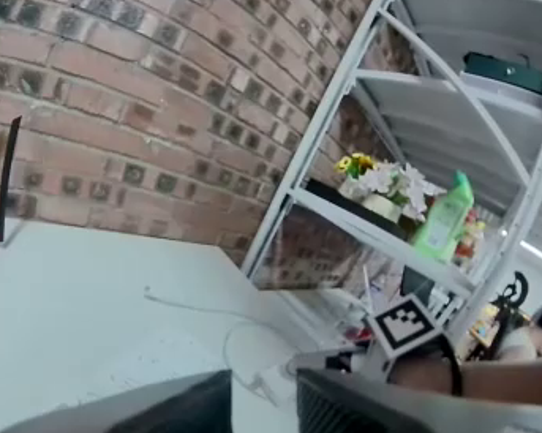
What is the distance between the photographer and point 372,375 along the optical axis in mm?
197

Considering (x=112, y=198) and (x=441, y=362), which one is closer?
(x=441, y=362)

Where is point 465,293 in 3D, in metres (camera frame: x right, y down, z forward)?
(0.368, 0.130, 0.366)

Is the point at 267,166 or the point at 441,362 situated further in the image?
the point at 267,166

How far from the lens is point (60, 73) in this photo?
1.046ft

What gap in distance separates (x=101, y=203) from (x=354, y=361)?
56.0 cm

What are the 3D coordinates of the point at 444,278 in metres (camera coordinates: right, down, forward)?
(0.342, 0.111, 0.402)

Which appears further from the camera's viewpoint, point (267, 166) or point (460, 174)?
point (267, 166)

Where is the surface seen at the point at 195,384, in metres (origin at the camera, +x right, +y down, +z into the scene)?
(-0.028, 0.062, 0.072)

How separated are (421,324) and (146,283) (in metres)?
0.425

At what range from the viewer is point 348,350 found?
25.1 cm

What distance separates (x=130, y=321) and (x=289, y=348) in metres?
0.283

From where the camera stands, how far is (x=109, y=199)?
0.468 metres

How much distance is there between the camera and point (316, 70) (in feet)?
2.210

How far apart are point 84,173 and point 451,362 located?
66.5 centimetres

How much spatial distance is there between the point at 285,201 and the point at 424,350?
571 mm

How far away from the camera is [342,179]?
97.1 centimetres

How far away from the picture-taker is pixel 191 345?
0.986 feet

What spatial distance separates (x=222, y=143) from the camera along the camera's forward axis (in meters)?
0.595

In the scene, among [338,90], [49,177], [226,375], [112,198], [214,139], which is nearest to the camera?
[226,375]

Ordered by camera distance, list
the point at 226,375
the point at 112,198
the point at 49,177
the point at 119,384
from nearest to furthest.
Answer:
the point at 226,375 → the point at 119,384 → the point at 49,177 → the point at 112,198

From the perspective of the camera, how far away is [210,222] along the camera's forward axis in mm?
670

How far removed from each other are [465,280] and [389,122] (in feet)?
2.324
